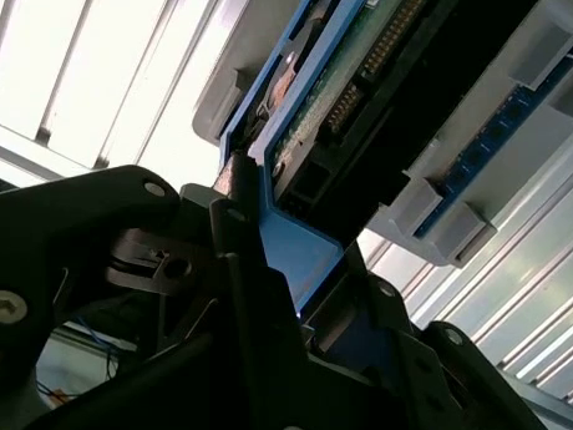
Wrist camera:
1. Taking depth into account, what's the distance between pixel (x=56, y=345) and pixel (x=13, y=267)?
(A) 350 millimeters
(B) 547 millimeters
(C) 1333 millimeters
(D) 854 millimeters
C
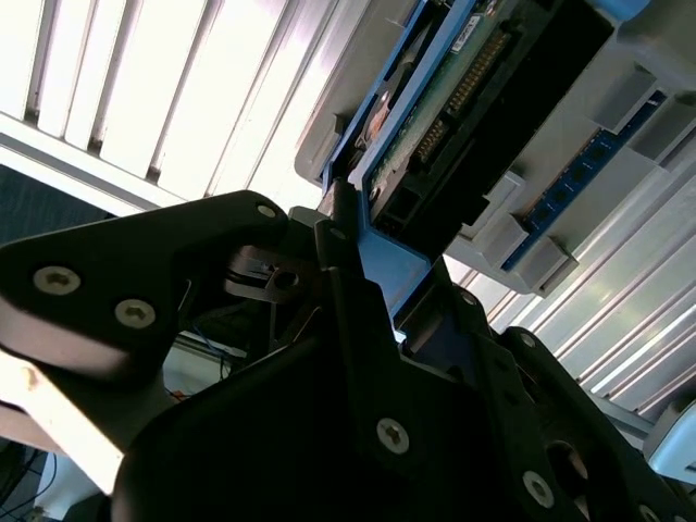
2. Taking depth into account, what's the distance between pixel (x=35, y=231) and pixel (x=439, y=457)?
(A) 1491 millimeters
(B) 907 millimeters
A
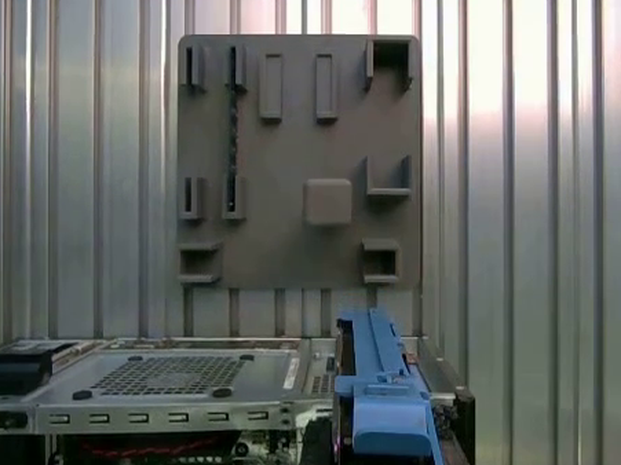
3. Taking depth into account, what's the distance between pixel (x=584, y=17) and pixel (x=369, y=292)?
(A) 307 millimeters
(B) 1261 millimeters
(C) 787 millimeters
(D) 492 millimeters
A
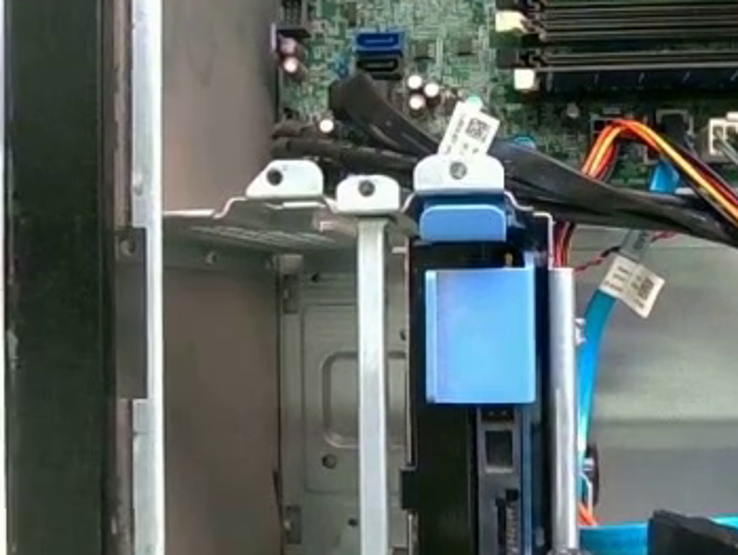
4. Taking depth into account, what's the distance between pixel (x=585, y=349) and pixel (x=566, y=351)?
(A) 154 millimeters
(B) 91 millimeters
B
